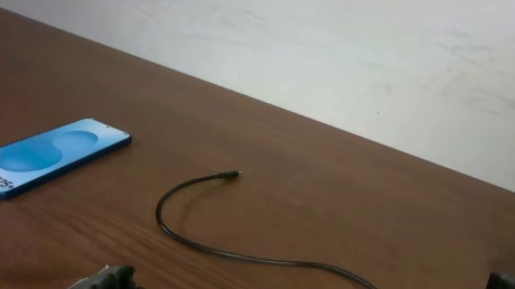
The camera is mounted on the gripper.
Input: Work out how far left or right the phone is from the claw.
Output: Left by 299 millimetres.
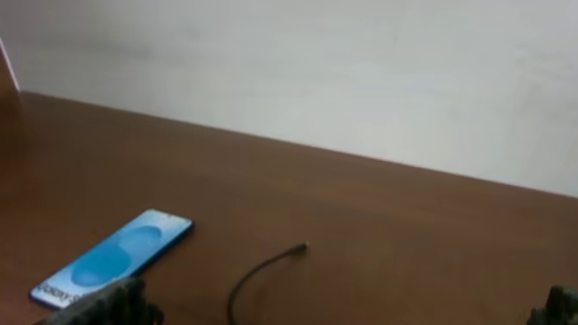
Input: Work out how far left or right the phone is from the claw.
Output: Left by 244 millimetres.
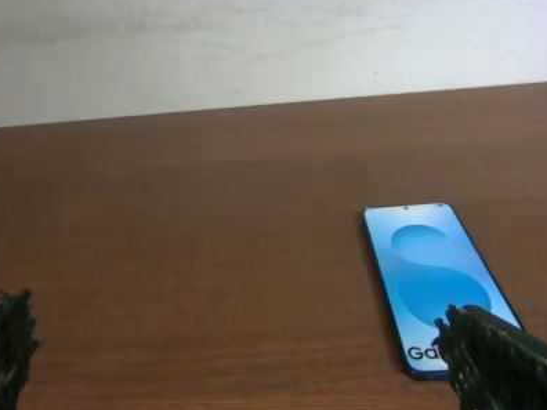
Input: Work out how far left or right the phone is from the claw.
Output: Right by 134 millimetres.
